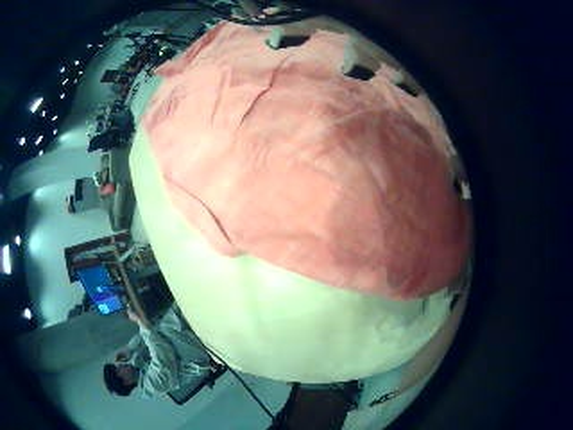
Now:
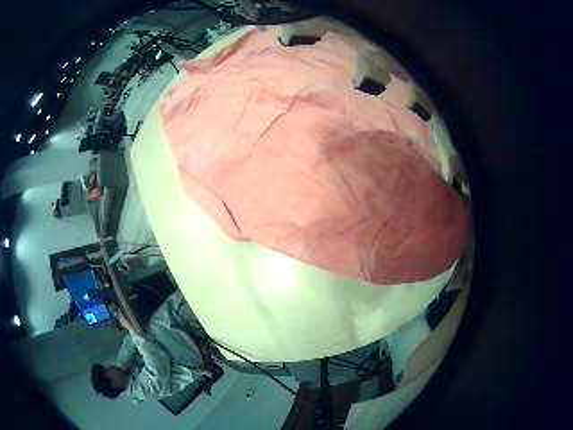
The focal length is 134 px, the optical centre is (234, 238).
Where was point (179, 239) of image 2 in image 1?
[169, 254]
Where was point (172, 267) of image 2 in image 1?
[168, 279]
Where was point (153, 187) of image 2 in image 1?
[145, 198]
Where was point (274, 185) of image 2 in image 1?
[246, 217]
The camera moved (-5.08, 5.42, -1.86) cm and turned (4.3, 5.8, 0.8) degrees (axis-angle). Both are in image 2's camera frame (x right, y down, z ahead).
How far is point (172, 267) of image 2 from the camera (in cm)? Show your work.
Match in image 1: (168, 279)
Lens distortion: small
Without the rotation = (168, 279) rotated by (-4.3, -5.8, -0.8) degrees = (149, 294)
Parallax in y = 294 - 267 = 27 px
Pixels from centre = 294 - 238 = 56 px
Depth = (focal length · move down - pixels from centre · move ahead) / parallax = (134 · 5.42 - 56 · (-1.86)) / 27 = (726.28 - (-104.16)) / 27 = 830.44 / 27 = 30.8 cm
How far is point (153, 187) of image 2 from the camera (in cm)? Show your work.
Match in image 1: (145, 198)
Lens distortion: too large to triangulate
Estimated depth ≈ 29.7 cm
